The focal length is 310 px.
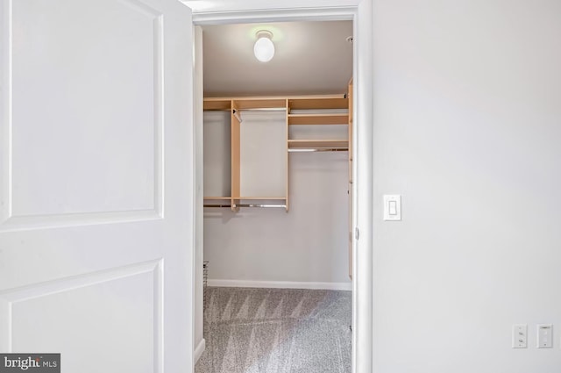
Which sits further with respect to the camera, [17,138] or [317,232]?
[317,232]

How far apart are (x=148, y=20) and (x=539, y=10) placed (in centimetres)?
172

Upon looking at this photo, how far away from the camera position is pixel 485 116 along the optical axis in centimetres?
142

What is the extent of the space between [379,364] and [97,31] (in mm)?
1798

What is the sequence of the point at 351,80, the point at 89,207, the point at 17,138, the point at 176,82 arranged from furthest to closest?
the point at 351,80 → the point at 176,82 → the point at 89,207 → the point at 17,138

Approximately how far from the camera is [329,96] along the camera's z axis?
3090mm

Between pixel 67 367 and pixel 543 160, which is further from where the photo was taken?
pixel 543 160

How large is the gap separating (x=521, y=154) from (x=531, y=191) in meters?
0.17

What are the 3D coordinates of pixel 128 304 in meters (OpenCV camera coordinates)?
(-0.60, 0.46, 1.22)

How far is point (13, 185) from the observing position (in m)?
0.94

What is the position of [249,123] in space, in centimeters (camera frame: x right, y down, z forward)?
(-35, -72, 353)

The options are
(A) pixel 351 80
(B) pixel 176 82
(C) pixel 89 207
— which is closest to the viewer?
(C) pixel 89 207

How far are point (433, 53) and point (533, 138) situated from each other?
595 mm

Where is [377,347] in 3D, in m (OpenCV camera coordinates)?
(0.45, 0.74, 1.43)

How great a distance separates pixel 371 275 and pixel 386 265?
83 mm

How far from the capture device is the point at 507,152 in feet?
4.64

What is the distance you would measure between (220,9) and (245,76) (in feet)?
5.60

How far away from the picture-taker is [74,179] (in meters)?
1.07

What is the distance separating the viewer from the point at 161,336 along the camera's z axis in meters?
1.33

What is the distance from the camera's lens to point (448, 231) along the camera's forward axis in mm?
1431

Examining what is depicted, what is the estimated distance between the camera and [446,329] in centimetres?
142

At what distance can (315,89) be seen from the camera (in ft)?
10.8
